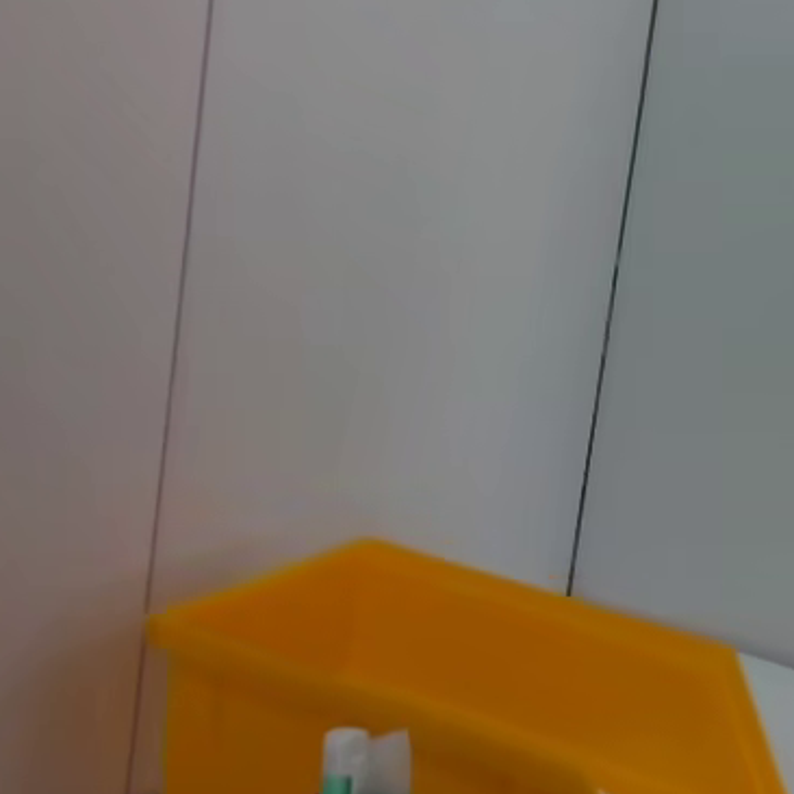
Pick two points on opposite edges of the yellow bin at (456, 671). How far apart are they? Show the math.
Physical size ~ 21.9 cm
Edges: (170, 681), (745, 681)
Size in pixels = 745 - 170 = 575 px
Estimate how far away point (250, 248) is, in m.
0.567
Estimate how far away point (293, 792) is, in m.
0.466
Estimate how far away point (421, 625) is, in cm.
58.0
